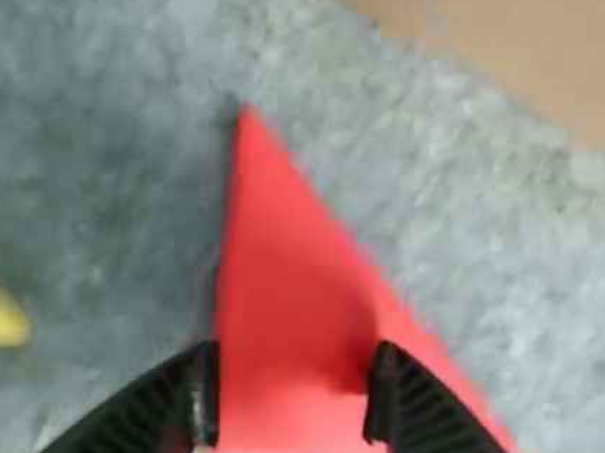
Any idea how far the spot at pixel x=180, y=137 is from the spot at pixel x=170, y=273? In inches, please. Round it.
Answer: 1 in.
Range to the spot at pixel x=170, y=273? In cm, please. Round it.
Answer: 12 cm.
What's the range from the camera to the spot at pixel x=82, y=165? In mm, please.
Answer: 115 mm.
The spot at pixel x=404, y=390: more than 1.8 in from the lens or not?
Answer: Yes.
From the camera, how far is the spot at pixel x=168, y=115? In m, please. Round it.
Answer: 0.12 m.
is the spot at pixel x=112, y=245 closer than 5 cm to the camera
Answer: No.
